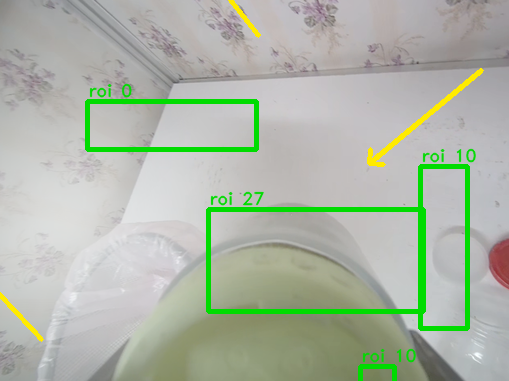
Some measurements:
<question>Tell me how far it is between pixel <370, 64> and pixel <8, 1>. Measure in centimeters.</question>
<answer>about 73.7 centimeters</answer>
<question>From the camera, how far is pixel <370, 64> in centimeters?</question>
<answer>about 55.7 centimeters</answer>
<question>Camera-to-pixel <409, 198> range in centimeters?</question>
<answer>about 41.8 centimeters</answer>
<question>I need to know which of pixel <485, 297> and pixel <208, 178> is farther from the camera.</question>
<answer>pixel <208, 178></answer>
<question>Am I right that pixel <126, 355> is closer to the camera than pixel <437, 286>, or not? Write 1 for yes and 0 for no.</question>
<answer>1</answer>
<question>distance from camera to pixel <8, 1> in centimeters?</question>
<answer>about 58.7 centimeters</answer>
